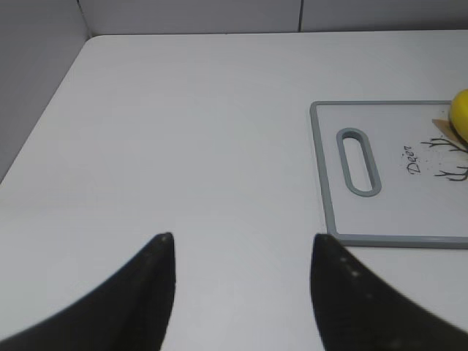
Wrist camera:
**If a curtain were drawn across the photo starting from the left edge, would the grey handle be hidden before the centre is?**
no

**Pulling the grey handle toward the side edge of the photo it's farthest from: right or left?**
left

